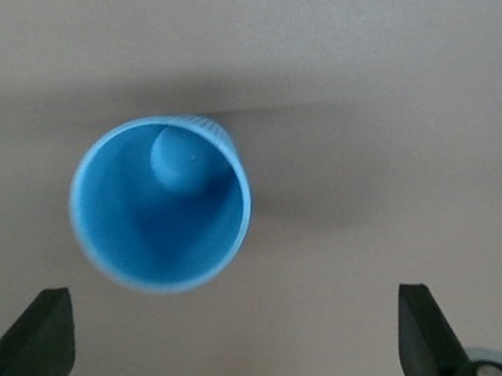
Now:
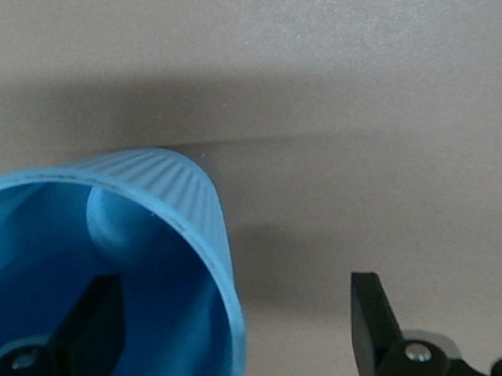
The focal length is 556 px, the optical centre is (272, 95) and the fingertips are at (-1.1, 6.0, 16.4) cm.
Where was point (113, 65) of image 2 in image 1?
[165, 63]
